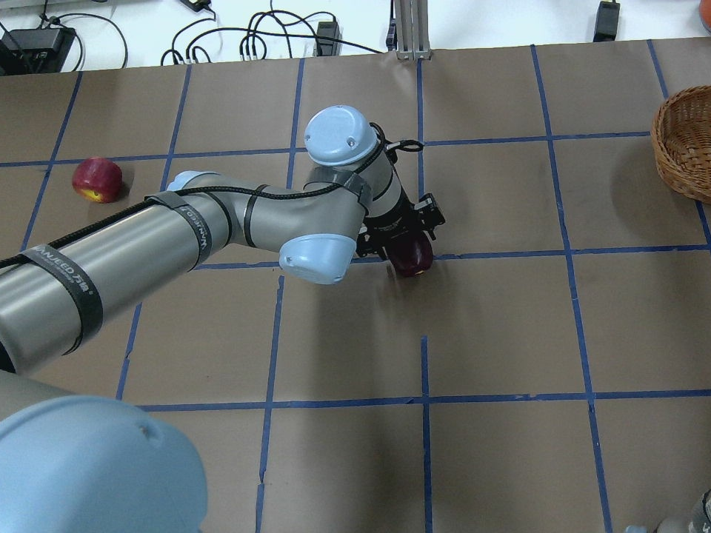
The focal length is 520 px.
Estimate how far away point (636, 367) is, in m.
0.79
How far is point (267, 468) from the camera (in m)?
0.76
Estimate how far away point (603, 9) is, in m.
1.18
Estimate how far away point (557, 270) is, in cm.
86.3
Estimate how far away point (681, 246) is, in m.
0.87
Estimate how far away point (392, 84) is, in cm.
104.6
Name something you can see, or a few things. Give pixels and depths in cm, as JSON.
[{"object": "red yellow apple", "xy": [97, 180], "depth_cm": 91.0}, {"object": "black power adapter", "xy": [324, 47], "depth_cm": 116.9}]
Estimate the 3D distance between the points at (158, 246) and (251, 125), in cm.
63.9
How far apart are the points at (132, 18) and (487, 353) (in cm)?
121.3
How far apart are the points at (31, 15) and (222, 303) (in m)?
1.05
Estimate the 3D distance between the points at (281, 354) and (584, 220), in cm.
56.0
